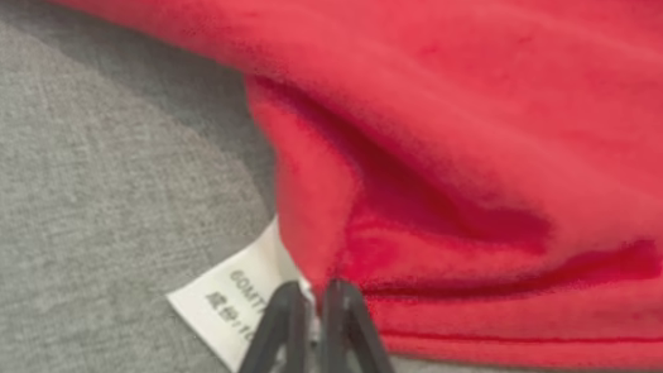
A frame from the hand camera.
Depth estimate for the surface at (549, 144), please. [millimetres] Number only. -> 128
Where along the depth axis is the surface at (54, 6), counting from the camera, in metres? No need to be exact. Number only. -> 0.14
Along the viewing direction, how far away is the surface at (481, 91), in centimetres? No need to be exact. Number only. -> 14
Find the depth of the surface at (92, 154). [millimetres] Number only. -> 114
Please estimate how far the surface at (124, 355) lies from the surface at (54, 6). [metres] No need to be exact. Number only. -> 0.09
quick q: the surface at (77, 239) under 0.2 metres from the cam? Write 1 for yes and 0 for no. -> 1
